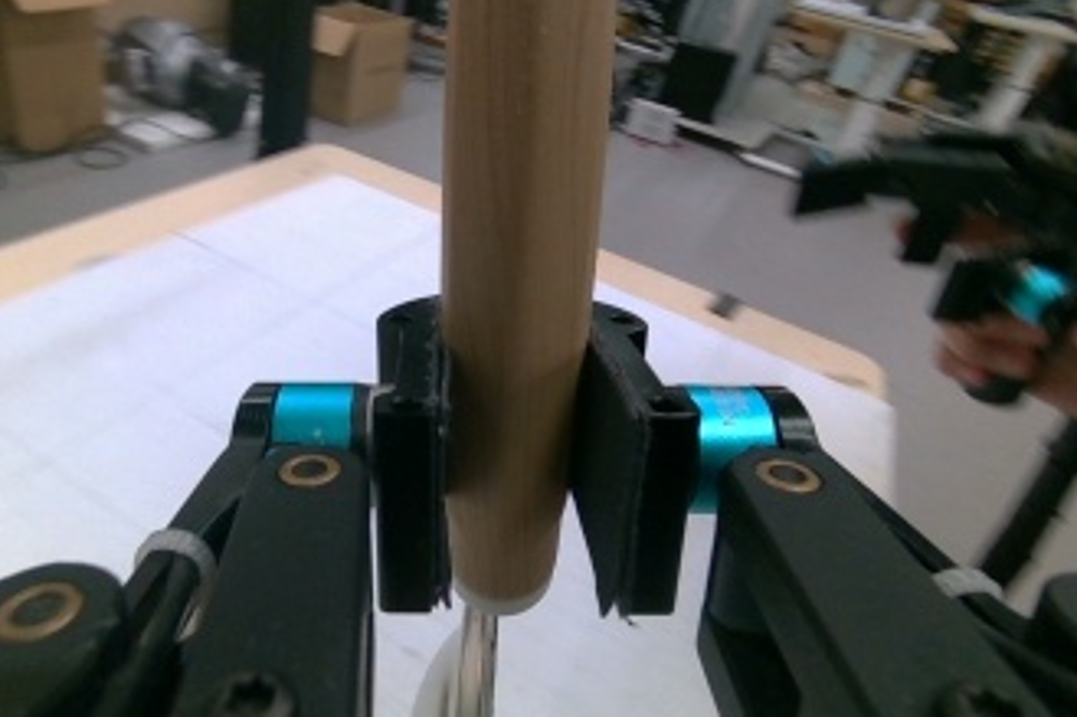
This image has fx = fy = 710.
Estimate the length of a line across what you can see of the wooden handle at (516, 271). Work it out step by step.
Physical size ≈ 1.9 cm
Opposite edges: (442, 268), (589, 275)
Size in the image = sqrt((589 - 442)^2 + (275 - 268)^2) = 147 px
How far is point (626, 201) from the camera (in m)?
2.523
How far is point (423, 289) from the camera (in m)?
0.529
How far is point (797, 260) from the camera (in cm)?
233.4
